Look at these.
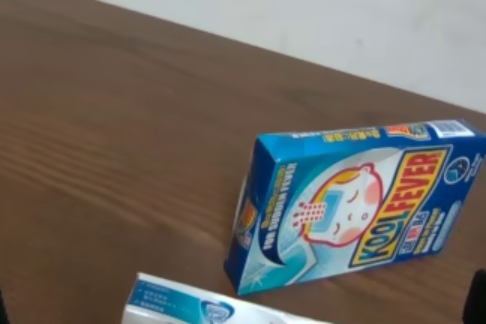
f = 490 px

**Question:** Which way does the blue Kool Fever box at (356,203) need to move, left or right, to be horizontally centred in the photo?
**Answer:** left

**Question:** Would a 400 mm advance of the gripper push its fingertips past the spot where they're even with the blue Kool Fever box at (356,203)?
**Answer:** yes

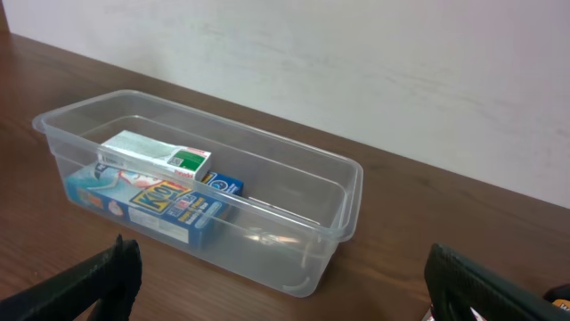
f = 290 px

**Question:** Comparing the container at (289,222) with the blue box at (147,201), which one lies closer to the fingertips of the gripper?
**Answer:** container

